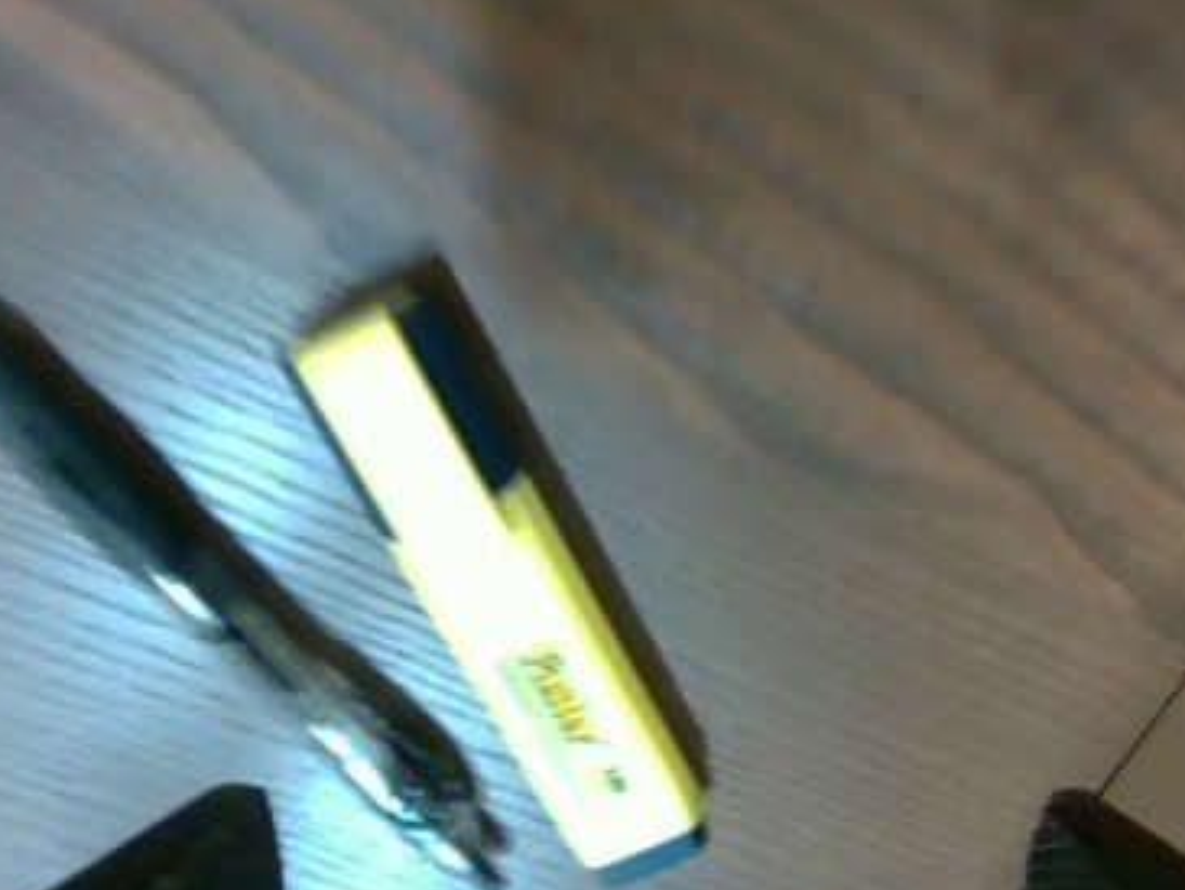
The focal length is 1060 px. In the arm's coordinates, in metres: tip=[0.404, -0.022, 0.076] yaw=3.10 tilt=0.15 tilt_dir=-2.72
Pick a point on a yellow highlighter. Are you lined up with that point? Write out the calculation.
Yellow highlighter: pixel (423, 423)
Where the gripper would land: (569, 470)
Offset right in the image ≈ -0.022 m
Offset up in the image ≈ 0.014 m
Image right, in the arm's axes = (cos(yaw), sin(yaw)) = (cos(3.10), sin(3.10)) = (-0.999, 0.042)
Image up, in the arm's axes = (-sin(yaw), cos(yaw)) = (-0.042, -0.999)
Move = offset right × image right + offset up × image up = -0.022 × (-0.999, 0.042) + 0.014 × (-0.042, -0.999) = (0.021, -0.015) m
New position = tip + move = (0.404, -0.022) + (0.021, -0.015) = (0.425, -0.037) m
Distance to move = √(0.021² + (-0.015)²) = 0.026 m
Lined up (within 0.02 m)? 0.026 ≥ 0.02, so no
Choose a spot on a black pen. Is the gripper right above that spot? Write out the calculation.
Black pen: pixel (27, 394)
Where the gripper would land: (569, 470)
Offset right in the image ≈ -0.081 m
Offset up in the image ≈ 0.018 m
Image right, in the arm's axes = (cos(yaw), sin(yaw)) = (cos(3.10), sin(3.10)) = (-0.999, 0.042)
Image up, in the arm's axes = (-sin(yaw), cos(yaw)) = (-0.042, -0.999)
Move = offset right × image right + offset up × image up = -0.081 × (-0.999, 0.042) + 0.018 × (-0.042, -0.999) = (0.080, -0.021) m
New position = tip + move = (0.404, -0.022) + (0.080, -0.021) = (0.484, -0.043) m
Distance to move = √(0.080² + (-0.021)²) = 0.083 m
Lined up (within 0.02 m)? 0.083 ≥ 0.02, so no
